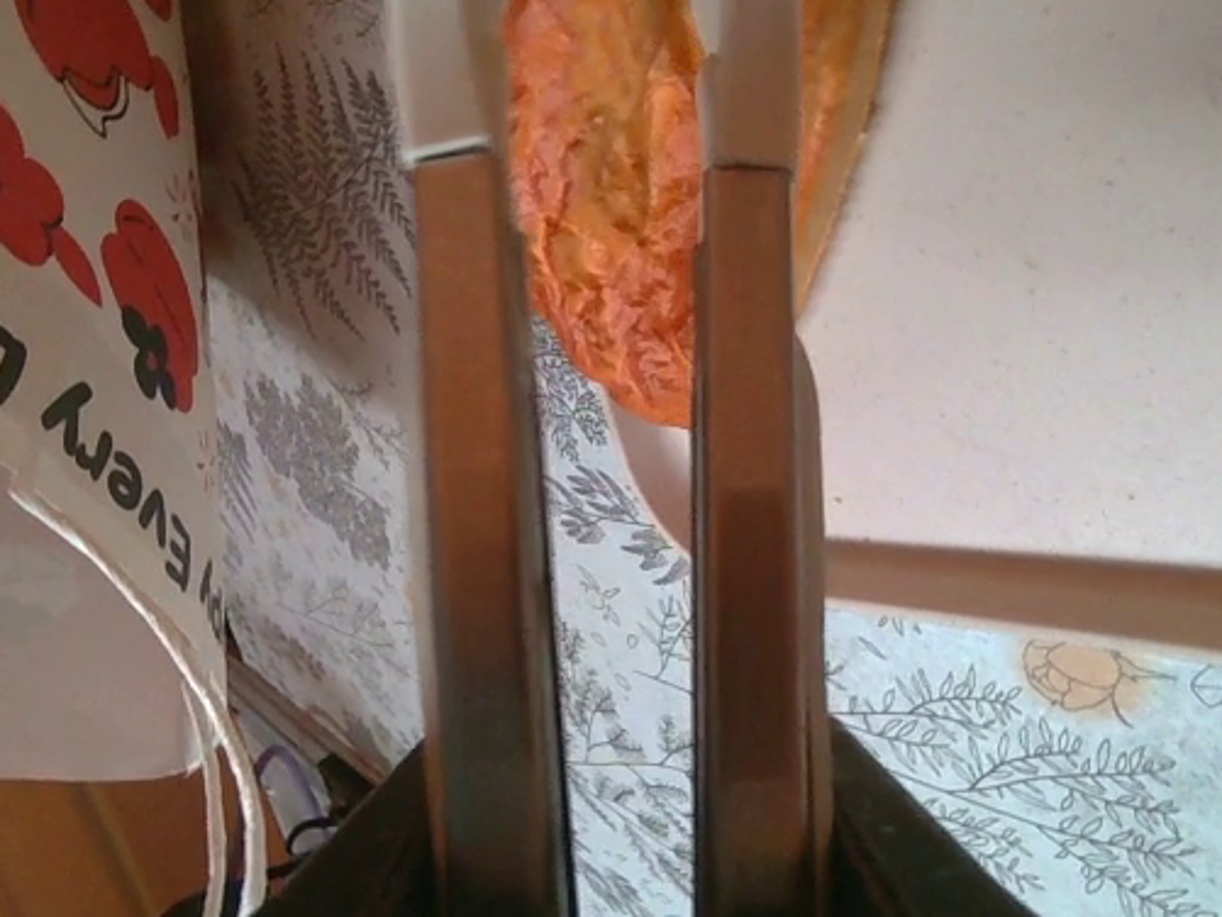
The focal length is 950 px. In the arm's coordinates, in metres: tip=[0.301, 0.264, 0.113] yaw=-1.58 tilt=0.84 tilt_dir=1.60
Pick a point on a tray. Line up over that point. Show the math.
Tray: pixel (1101, 218)
Where the gripper would land: (1082, 441)
Offset right in the picture ≈ -0.004 m
Offset up in the picture ≈ 0.036 m
Picture right, in the arm's axes = (cos(yaw), sin(yaw)) = (cos(-1.58), sin(-1.58)) = (-0.009, -1.000)
Picture up, in the arm's axes = (-sin(yaw), cos(yaw)) = (1.000, -0.009)
Move = offset right × picture right + offset up × picture up = -0.004 × (-0.009, -1.000) + 0.036 × (1.000, -0.009) = (0.036, 0.004) m
New position = tip + move = (0.301, 0.264) + (0.036, 0.004) = (0.337, 0.268) m
Length of the move = √(0.036² + 0.004²) = 0.036 m
Already lined up (within 0.02 m)? 0.036 ≥ 0.02, so no
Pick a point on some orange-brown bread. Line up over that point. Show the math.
Orange-brown bread: pixel (611, 169)
Where the gripper would land: (1082, 441)
Offset right in the picture ≈ -0.073 m
Offset up in the picture ≈ 0.038 m
Picture right, in the arm's axes = (cos(yaw), sin(yaw)) = (cos(-1.58), sin(-1.58)) = (-0.009, -1.000)
Picture up, in the arm's axes = (-sin(yaw), cos(yaw)) = (1.000, -0.009)
Move = offset right × picture right + offset up × picture up = -0.073 × (-0.009, -1.000) + 0.038 × (1.000, -0.009) = (0.039, 0.073) m
New position = tip + move = (0.301, 0.264) + (0.039, 0.073) = (0.340, 0.337) m
Length of the move = √(0.039² + 0.073²) = 0.083 m
Already lined up (within 0.02 m)? 0.083 ≥ 0.02, so no
